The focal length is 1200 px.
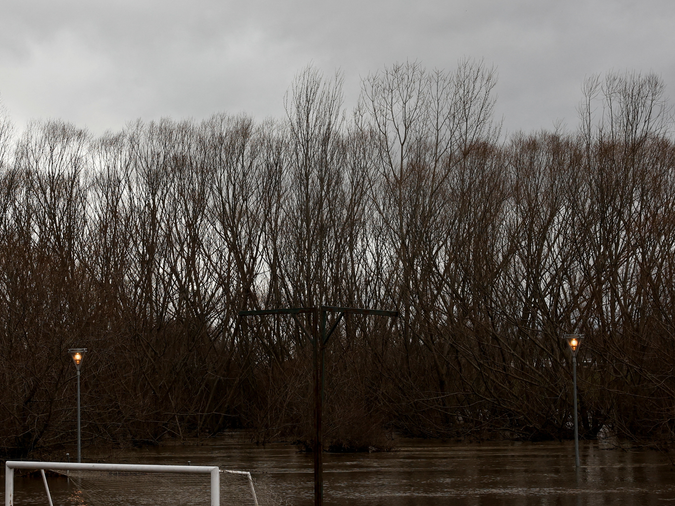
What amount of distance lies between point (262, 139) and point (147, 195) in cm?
723

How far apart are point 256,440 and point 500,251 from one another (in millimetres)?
17195

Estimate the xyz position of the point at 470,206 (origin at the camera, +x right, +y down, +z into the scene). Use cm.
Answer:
(707, -246, 6533)

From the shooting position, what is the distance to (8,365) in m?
38.0

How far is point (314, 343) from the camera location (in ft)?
61.8

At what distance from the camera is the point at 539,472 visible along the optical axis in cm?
3545

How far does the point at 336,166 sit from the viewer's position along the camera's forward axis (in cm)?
6660

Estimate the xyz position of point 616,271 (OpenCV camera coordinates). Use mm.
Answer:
(13522, 902, 60103)

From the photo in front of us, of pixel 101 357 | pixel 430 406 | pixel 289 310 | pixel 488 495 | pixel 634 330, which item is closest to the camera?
pixel 289 310

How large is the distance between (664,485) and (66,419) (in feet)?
63.4

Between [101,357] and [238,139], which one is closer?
[101,357]

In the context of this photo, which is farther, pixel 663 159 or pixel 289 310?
pixel 663 159

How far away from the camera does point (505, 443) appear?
58.9m

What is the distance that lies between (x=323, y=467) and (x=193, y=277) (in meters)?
28.6

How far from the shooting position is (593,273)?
62.0m

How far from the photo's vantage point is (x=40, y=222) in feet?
203

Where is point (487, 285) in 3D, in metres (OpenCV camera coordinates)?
(7.82, 1.71, 64.24)

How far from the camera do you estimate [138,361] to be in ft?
192

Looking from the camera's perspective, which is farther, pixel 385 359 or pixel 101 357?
pixel 385 359

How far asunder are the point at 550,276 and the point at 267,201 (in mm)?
15850

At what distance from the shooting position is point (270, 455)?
1787 inches

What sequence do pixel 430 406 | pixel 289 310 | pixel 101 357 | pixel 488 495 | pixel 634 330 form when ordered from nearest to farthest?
1. pixel 289 310
2. pixel 488 495
3. pixel 101 357
4. pixel 634 330
5. pixel 430 406

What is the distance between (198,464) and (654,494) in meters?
14.7
